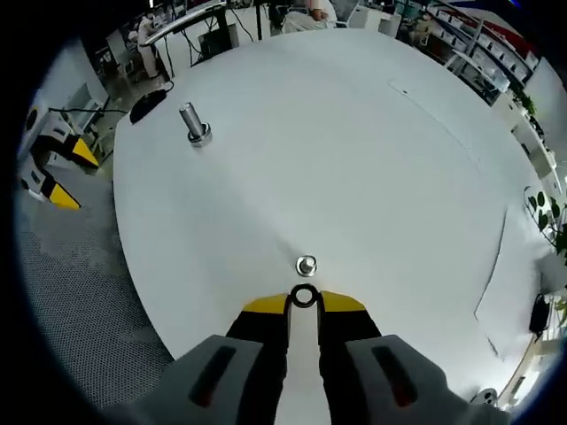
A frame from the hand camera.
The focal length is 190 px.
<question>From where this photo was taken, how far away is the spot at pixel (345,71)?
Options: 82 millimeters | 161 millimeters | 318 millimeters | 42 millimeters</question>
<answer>318 millimeters</answer>
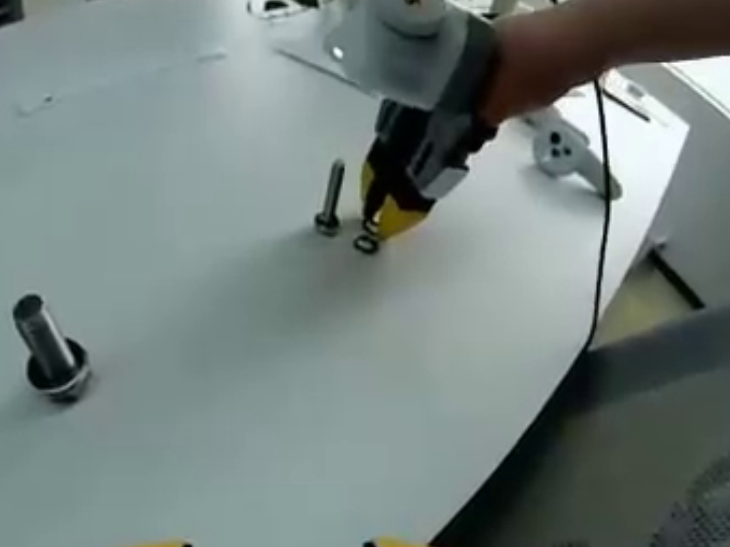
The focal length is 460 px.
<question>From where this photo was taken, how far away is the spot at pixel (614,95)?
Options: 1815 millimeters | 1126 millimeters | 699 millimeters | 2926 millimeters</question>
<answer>1126 millimeters</answer>
